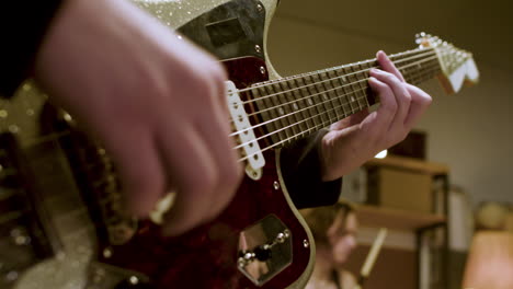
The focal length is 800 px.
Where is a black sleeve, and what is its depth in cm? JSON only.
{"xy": [307, 174], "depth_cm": 150.1}
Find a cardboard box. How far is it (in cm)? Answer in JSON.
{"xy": [400, 189], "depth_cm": 381.8}
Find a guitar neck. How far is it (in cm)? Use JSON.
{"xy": [328, 94], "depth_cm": 144.6}
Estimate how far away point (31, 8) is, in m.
0.824
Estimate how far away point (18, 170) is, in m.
0.947
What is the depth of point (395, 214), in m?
3.736
